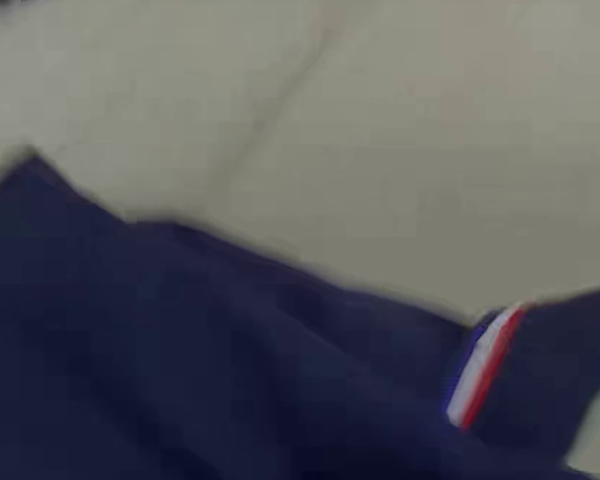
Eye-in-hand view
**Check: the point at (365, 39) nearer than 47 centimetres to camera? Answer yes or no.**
yes

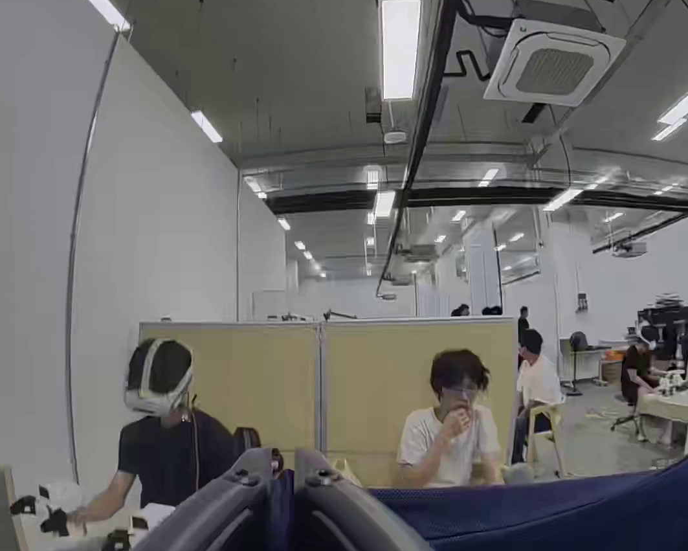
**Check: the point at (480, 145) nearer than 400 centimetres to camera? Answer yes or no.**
no

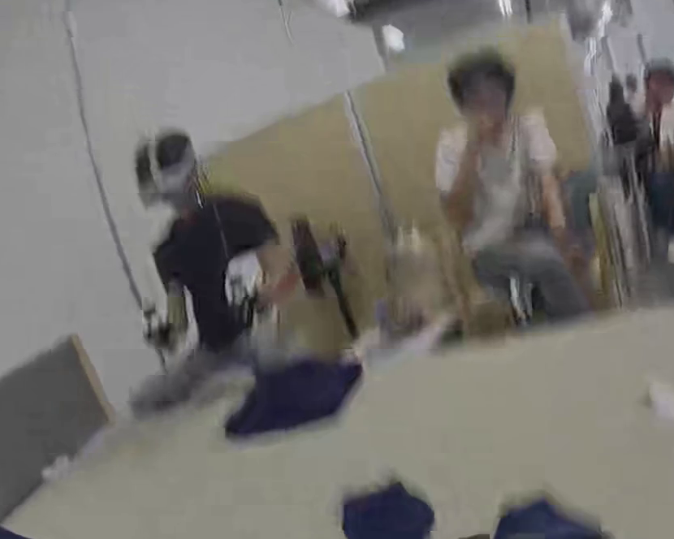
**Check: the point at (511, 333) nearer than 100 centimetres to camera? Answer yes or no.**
no

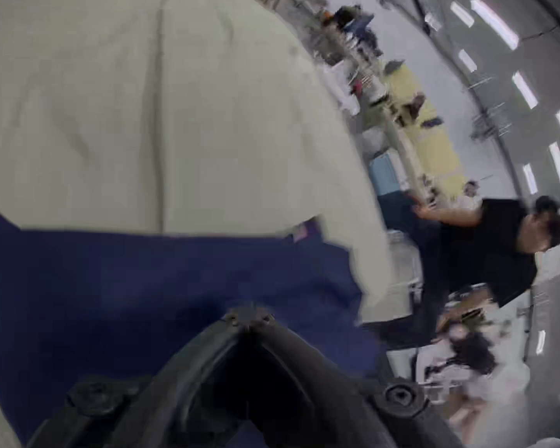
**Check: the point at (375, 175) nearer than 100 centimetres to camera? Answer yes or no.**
no

